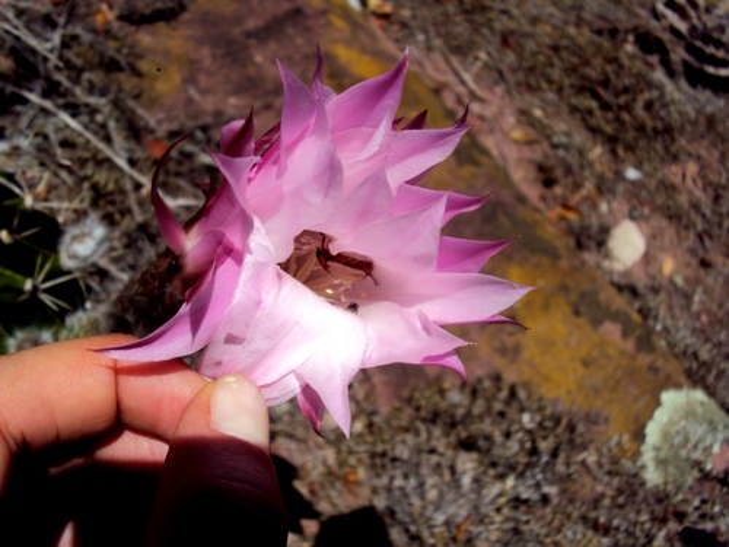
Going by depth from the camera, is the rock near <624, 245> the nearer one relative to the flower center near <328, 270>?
No.
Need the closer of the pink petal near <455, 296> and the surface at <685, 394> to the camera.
pink petal near <455, 296>
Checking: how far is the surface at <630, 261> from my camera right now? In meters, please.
0.347
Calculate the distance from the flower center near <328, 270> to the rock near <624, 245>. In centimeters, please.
19.3
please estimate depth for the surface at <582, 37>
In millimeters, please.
401
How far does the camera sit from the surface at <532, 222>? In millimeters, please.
286
